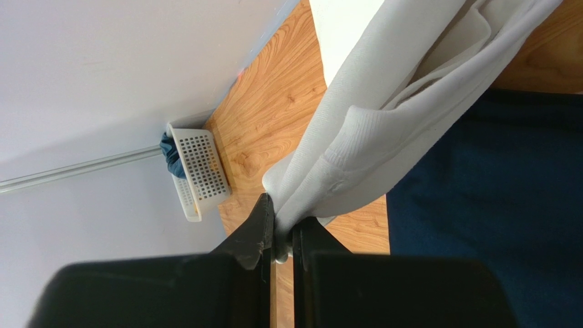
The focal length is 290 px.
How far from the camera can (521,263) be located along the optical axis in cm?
17.1

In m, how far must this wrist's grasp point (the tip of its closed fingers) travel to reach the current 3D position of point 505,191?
0.137

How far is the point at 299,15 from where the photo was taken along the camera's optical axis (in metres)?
0.337

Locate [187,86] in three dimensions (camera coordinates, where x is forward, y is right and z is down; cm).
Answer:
(53.8, -18.4, -14.0)

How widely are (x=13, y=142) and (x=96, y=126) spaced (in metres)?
0.139

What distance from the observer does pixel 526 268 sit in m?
0.168

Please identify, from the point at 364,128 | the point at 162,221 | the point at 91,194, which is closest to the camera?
the point at 364,128

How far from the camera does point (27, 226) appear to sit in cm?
83.9

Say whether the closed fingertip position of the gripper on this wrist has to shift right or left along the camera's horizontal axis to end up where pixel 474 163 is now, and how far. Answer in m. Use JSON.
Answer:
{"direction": "right", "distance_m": 0.123}

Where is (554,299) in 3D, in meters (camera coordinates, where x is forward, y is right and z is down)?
(0.154, 0.141, 0.072)

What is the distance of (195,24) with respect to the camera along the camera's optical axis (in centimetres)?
34.2

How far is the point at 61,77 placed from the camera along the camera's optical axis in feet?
1.222

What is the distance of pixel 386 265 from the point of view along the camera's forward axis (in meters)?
0.033

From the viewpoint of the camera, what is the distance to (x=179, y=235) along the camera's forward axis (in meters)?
1.044

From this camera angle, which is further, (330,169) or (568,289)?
(568,289)

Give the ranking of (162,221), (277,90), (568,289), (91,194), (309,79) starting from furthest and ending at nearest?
(162,221)
(91,194)
(277,90)
(309,79)
(568,289)

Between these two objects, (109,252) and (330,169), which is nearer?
(330,169)

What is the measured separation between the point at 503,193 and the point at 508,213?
1.2cm

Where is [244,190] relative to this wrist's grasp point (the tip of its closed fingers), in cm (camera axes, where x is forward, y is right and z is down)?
(55.7, -10.3, 4.9)

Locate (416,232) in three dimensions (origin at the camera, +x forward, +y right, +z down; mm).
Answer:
(235, 103, 55)

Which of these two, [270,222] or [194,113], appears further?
[194,113]

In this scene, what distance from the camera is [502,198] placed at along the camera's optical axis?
180 millimetres

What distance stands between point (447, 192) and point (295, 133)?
9.59 inches

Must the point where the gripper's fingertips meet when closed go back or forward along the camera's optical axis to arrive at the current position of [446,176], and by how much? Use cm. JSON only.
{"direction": "forward", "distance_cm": 6.1}

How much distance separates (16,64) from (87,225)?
2.460 ft

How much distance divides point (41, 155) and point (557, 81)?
2.988ft

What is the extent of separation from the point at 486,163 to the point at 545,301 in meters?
0.080
